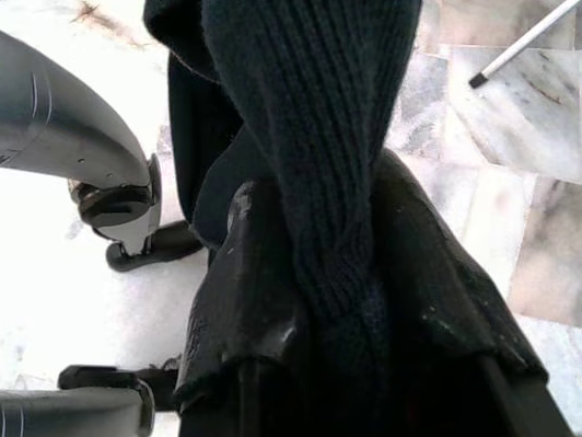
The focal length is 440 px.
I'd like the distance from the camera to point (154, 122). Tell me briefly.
From where the picture was taken, point (154, 122) is about 82.8 centimetres away.
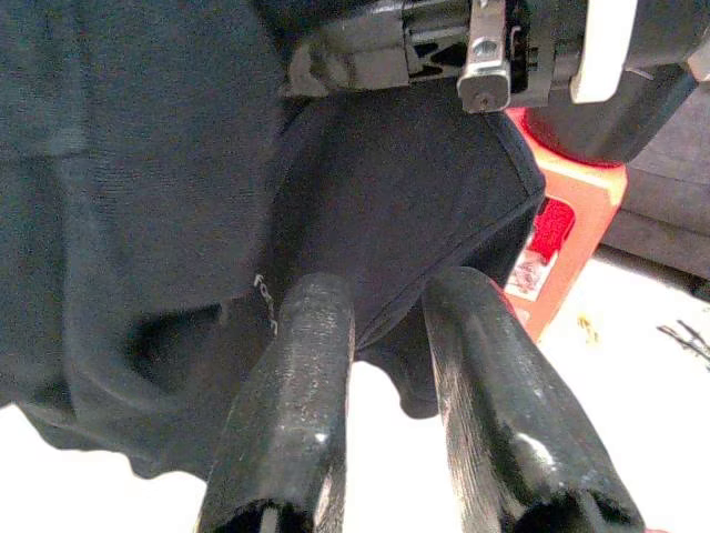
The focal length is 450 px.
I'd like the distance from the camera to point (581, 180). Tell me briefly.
From where the picture was taken, point (581, 180) is about 77.9 centimetres away.
